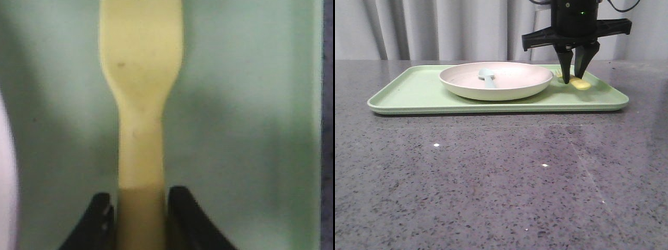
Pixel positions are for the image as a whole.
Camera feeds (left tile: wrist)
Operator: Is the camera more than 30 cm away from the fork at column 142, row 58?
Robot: nope
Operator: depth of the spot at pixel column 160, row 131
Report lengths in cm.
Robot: Somewhere near 12.0 cm.
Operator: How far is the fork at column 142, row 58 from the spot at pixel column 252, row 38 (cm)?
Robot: roughly 4.7 cm
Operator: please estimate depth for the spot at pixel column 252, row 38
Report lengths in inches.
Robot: It's roughly 5.8 in from the lens.
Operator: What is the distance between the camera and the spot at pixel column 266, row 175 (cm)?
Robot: Maybe 15.2 cm.
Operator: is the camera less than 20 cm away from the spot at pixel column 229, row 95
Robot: yep
